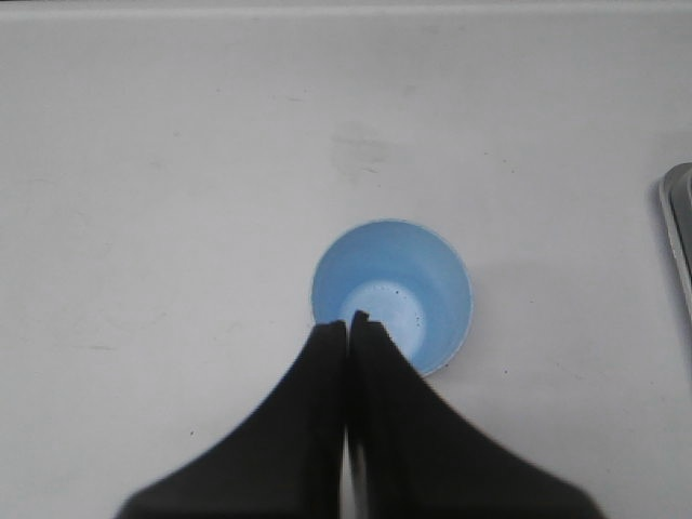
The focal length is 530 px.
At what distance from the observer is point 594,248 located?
0.334 meters

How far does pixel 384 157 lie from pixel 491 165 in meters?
0.072

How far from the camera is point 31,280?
0.332 meters

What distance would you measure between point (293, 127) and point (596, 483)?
282 millimetres

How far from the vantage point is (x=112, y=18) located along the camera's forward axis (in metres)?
0.398

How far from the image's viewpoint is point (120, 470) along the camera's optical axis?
0.295m

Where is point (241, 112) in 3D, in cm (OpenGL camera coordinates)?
(-7.3, 8.5, -37.1)

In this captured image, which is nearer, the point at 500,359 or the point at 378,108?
the point at 500,359

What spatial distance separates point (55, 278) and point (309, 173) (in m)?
0.172

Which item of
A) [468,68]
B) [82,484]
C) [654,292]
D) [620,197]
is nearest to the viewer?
[82,484]

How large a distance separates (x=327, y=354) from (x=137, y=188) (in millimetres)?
287

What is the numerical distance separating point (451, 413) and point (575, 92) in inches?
13.77

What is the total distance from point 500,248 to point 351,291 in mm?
98

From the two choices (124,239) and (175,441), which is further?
(124,239)

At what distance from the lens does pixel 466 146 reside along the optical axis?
0.360m

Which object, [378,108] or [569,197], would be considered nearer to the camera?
[569,197]

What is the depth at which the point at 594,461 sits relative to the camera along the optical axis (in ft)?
0.961

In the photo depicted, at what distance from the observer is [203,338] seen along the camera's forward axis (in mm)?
318

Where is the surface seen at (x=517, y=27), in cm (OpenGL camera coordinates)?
(12.5, 15.2, -39.2)

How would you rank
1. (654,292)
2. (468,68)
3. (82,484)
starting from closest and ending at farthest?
(82,484), (654,292), (468,68)

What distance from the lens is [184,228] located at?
342 mm

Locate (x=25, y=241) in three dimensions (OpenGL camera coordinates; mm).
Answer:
(-205, -4, -340)

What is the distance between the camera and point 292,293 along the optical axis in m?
0.327
